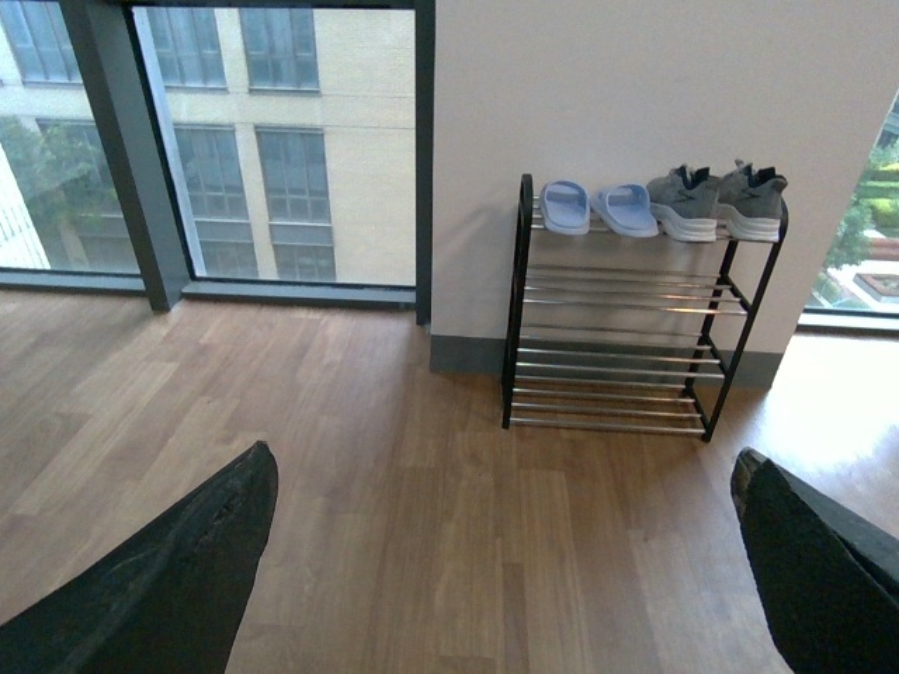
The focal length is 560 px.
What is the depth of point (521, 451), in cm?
117.5
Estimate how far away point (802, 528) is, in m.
0.081
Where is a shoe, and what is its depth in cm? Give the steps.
Pixel: (750, 202)
Edge pixels: (744, 237), (755, 171)
Size in the image = sqrt((755 - 744)**2 + (237 - 171)**2) = 67 px
Actual size ~ 12.2 cm
Distance from the camera = focal length * actual size / size in the image = 560 * 12.2 / 67 = 102.0 cm
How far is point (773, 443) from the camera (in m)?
1.188
